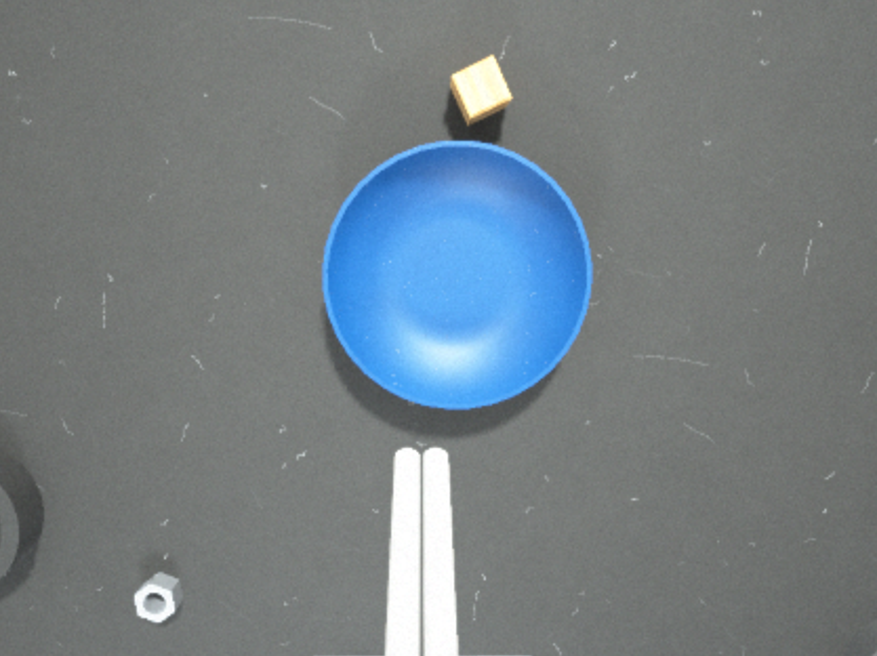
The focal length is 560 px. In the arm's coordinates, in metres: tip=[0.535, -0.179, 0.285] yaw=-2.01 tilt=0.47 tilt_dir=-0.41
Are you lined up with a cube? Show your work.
Cube: pixel (480, 91)
Going straight down, the gripper lands at: (425, 312)
Offset right in the image ~ 0.031 m
Offset up in the image ~ 0.133 m
Image right, in the arm's axes = (cos(yaw), sin(yaw)) = (cos(-2.01), sin(-2.01)) = (-0.425, -0.905)
Image up, in the arm's axes = (-sin(yaw), cos(yaw)) = (0.905, -0.425)
Move = offset right * image right + offset up * image up = 0.031 * (-0.425, -0.905) + 0.133 * (0.905, -0.425) = (0.107, -0.085) m
New position = tip + move = (0.535, -0.179) + (0.107, -0.085) = (0.642, -0.264) m
Length of the move = sqrt(0.107**2 + (-0.085)**2) = 0.137 m
Lined up (within 0.02 m)? 0.137 >= 0.02, so no
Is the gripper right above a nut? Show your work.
Nut: pixel (156, 606)
Going straight down, the gripper lands at: (425, 312)
Offset right in the image ~ -0.188 m
Offset up in the image ~ -0.210 m
Image right, in the arm's axes = (cos(yaw), sin(yaw)) = (cos(-2.01), sin(-2.01)) = (-0.425, -0.905)
Image up, in the arm's axes = (-sin(yaw), cos(yaw)) = (0.905, -0.425)
Move = offset right * image right + offset up * image up = -0.188 * (-0.425, -0.905) + (-0.210) * (0.905, -0.425) = (-0.110, 0.259) m
New position = tip + move = (0.535, -0.179) + (-0.110, 0.259) = (0.425, 0.080) m
Length of the move = sqrt((-0.110)**2 + 0.259**2) = 0.281 m
Lined up (within 0.02 m)? 0.281 >= 0.02, so no
